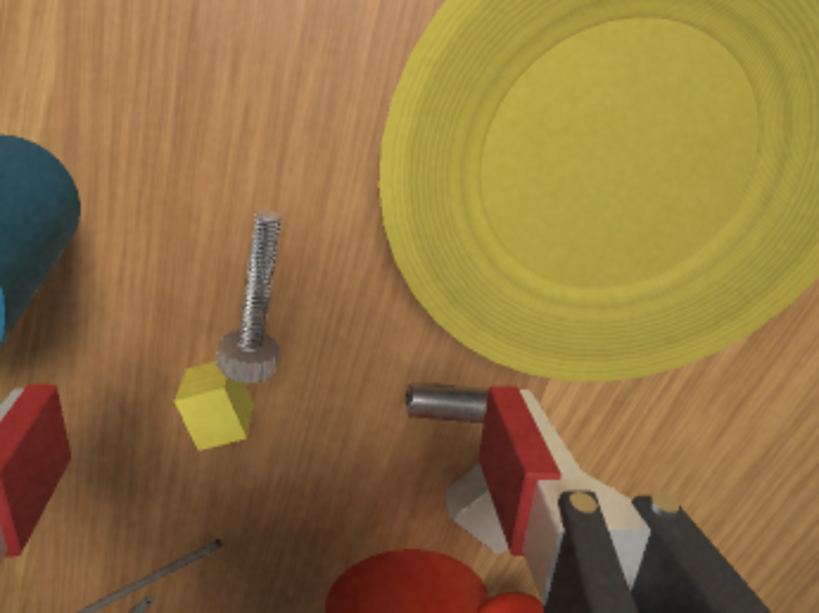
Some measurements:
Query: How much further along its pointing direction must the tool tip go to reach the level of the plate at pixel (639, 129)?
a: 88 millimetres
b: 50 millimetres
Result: a
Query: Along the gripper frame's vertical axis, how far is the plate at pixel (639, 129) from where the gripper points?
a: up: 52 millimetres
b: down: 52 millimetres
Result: a
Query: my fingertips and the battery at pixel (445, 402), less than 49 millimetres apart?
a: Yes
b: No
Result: b
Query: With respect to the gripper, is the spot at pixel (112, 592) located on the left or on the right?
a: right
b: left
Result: b
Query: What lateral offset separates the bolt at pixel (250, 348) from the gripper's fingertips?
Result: left: 16 millimetres
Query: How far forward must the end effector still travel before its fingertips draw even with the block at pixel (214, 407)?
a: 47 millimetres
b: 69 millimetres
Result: b
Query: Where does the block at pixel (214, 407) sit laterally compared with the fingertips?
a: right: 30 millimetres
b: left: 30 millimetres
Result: b
